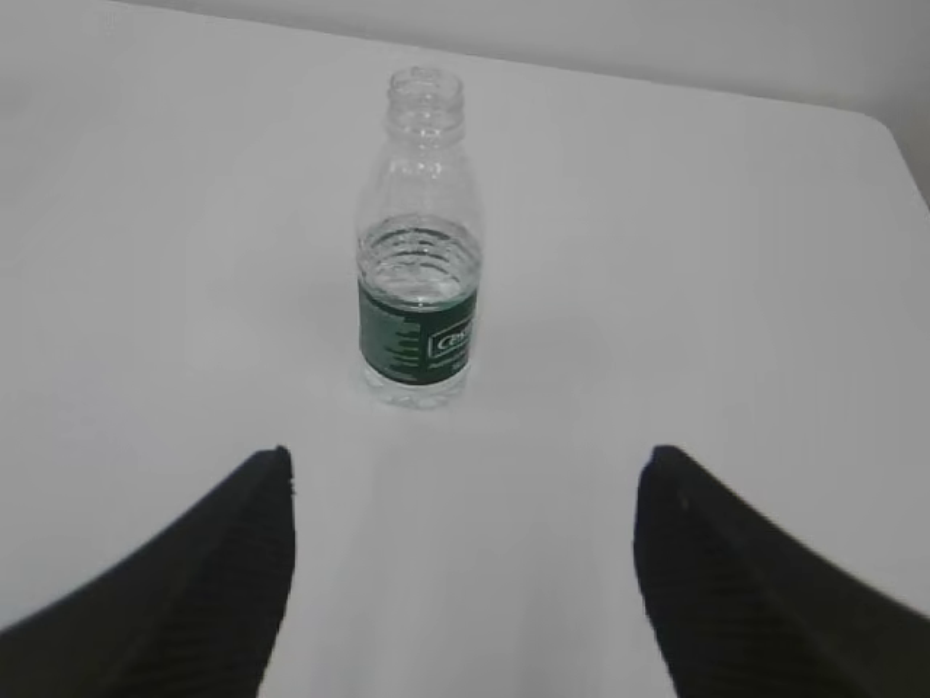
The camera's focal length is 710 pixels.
camera depth of the bottle: 298 mm
the bottle real width: 54 mm
